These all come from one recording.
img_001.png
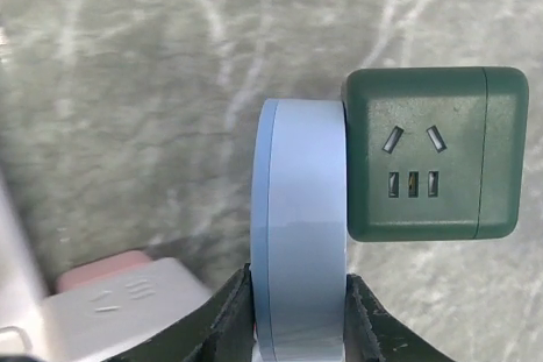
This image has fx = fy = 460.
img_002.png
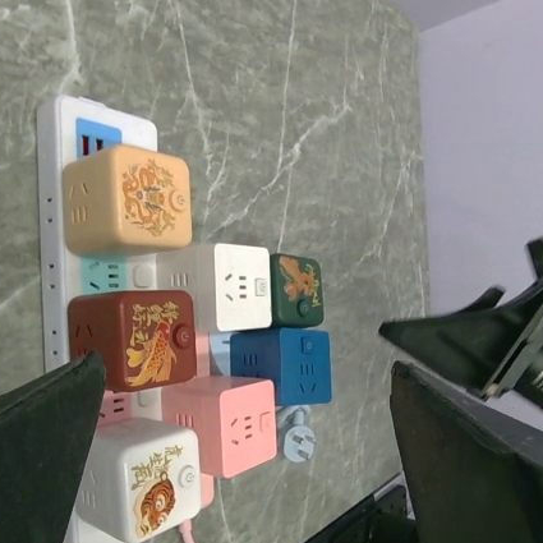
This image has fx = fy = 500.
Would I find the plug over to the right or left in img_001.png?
right
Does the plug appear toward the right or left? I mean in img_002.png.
left
